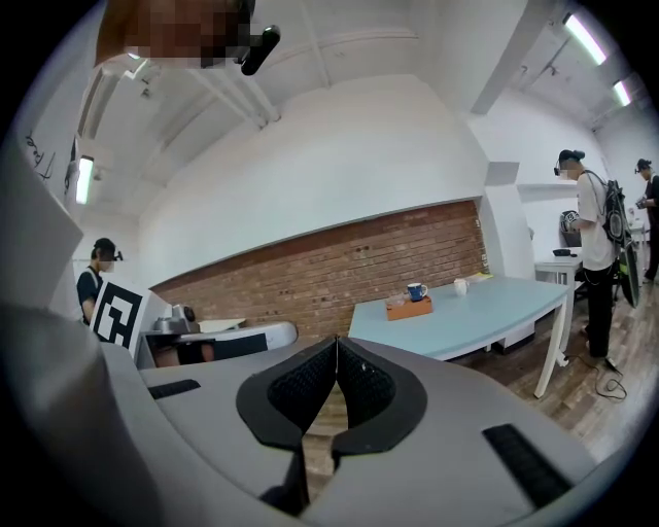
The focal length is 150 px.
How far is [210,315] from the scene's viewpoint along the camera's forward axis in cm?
157.3

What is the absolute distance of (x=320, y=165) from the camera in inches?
45.56

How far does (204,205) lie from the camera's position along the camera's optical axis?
4.641 ft

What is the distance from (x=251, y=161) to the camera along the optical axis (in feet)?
4.218

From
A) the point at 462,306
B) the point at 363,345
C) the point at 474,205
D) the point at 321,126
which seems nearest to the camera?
the point at 363,345

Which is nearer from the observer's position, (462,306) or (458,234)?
(462,306)

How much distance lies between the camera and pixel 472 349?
1.346 ft

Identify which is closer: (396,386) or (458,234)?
(396,386)

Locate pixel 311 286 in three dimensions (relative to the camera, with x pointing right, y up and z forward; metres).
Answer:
(-0.221, -0.195, 1.326)

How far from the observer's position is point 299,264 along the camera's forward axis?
1.343m

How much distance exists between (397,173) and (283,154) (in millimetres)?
1018

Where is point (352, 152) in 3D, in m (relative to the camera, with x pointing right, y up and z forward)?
(0.126, 0.905, 1.107)

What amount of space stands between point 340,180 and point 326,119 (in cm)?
69.9

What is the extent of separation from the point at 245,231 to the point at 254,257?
0.907 feet

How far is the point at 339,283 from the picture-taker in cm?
128.2

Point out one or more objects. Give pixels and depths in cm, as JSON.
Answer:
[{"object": "blue cup", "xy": [416, 290], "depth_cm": 74.9}, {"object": "white cup", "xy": [459, 288], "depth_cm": 79.2}]

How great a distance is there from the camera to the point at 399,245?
1193 millimetres

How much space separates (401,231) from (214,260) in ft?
5.959
